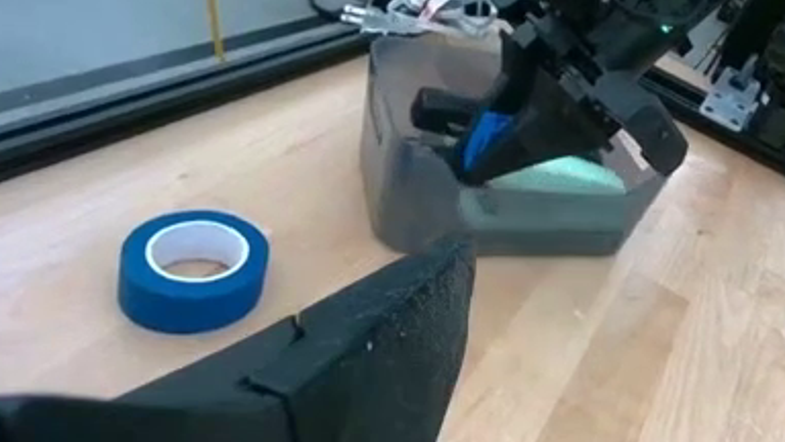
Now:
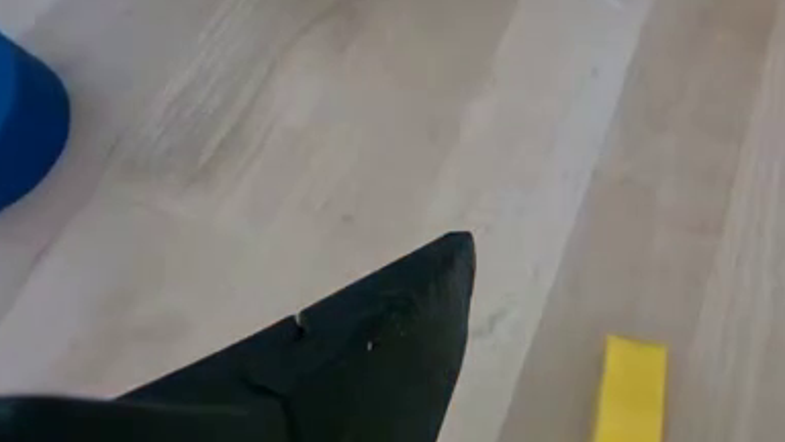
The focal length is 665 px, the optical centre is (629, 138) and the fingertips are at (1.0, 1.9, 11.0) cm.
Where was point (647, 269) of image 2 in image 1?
out of view
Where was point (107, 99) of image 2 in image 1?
[284, 291]
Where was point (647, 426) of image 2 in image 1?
out of view
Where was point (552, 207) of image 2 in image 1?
[532, 412]
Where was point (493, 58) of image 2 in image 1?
[507, 327]
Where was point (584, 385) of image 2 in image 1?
out of view
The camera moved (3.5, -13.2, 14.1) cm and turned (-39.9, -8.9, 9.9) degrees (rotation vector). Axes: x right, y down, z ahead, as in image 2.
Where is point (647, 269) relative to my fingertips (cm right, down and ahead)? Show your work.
Same point in image 1: out of view, so can't triangulate
Estimated depth ≈ 21.4 cm
Right of the camera = (x - centre x) · depth / focal length = (647 - 629) · 21.4 / 665 = 0.6 cm
Down from the camera = (y - centre y) · depth / focal length = (269 - 138) · 21.4 / 665 = 4.2 cm
From the fingertips = (right, down, depth) - fingertips = (0.6, 4.2, 21.4) - (1.0, 1.9, 11.0) = (-0.4, 2.3, 10.4) cm
Between the fingers? no
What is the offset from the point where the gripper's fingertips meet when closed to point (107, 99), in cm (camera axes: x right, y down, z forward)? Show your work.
Same point in image 1: (284, 291)
Lens distortion: small
With the camera's turn undone = (284, 291) rotated by (39.9, 8.9, -9.9) degrees = (382, -140)
Shift in x = 382 - 107 = 275 px
Pixels from centre = 382 - 629 = -247 px
Depth = (focal length · move right - pixels from centre · move ahead) / shift = (665 · 3.5 - (-247) · 14.1) / 275 = (2327.5 - (-3482.7)) / 275 = 5810.2 / 275 = 21.1 cm
Right of the camera ≈ -16.8 cm
Down from the camera ≈ -1.3 cm
From the fingertips = (right, down, depth) - fingertips = (-16.8, -1.3, 21.1) - (1.0, 1.9, 11.0) = (-17.8, -3.2, 10.1) cm
Between the fingers? no
